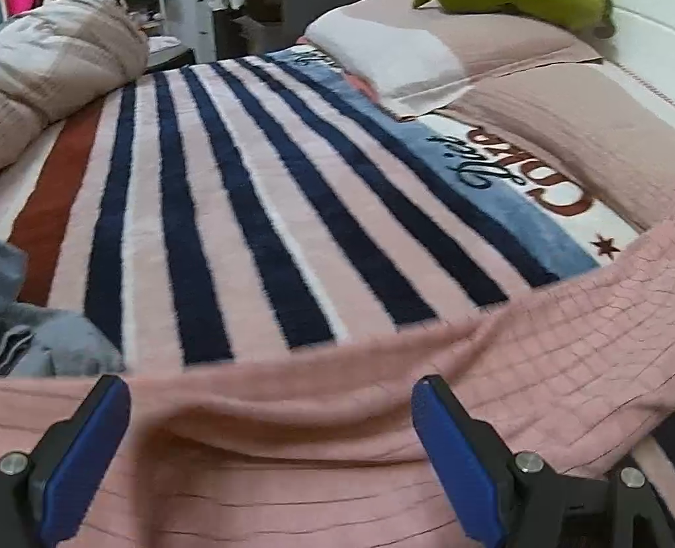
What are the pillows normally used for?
They are normally used to support a person's head while resting or sleeping.
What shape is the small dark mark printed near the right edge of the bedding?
It is shaped like a star.
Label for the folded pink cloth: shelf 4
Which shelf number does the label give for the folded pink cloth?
The label says the folded pink cloth goes on shelf 4.
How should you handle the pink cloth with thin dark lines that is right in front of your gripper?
Pinch an edge and lift gently.
Need depth of the spot at (x=274, y=484) from the camera. In centimeters, please.
16.5
